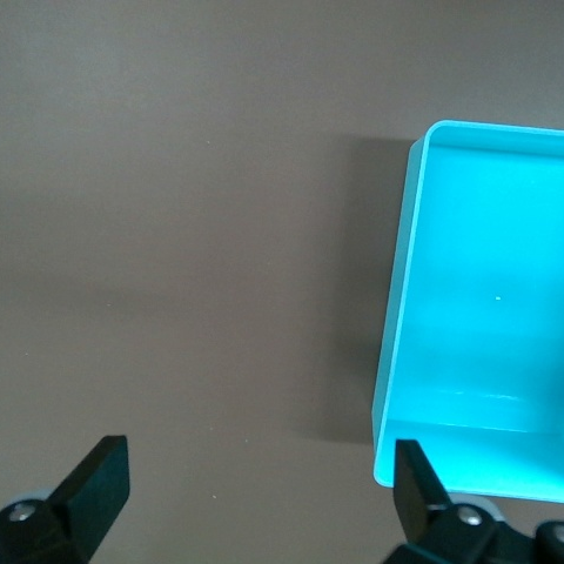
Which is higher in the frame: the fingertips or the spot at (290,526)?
The fingertips
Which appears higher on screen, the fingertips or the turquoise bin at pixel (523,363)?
The turquoise bin at pixel (523,363)
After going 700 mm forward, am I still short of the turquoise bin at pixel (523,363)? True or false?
False
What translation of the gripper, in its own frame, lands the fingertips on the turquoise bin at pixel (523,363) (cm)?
Right 26 cm, down 6 cm, forward 31 cm
